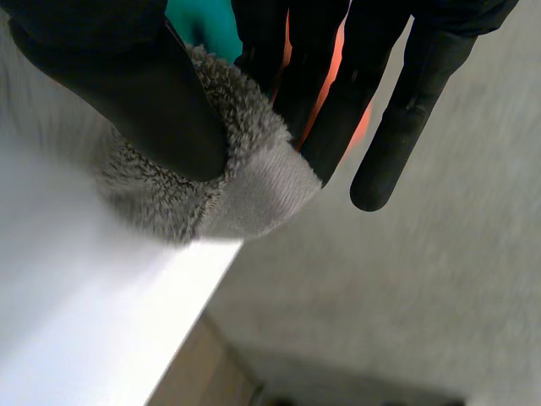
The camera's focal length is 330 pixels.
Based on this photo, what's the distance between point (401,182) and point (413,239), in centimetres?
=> 16.5 centimetres
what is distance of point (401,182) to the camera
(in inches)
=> 28.7 inches
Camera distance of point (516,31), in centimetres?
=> 52.3 centimetres
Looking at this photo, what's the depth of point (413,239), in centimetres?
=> 80.4 centimetres
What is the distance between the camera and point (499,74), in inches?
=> 22.1 inches
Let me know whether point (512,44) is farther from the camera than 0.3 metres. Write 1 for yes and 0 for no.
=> 1
